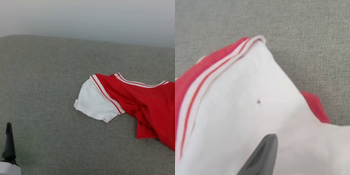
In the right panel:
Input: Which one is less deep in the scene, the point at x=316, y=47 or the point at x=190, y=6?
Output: the point at x=316, y=47
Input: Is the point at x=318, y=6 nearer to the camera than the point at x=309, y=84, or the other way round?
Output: the point at x=309, y=84
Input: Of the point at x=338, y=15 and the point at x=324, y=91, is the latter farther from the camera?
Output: no
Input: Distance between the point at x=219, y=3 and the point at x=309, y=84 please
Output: about 160 mm
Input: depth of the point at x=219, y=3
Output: about 269 mm
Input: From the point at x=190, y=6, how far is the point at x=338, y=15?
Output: about 181 mm
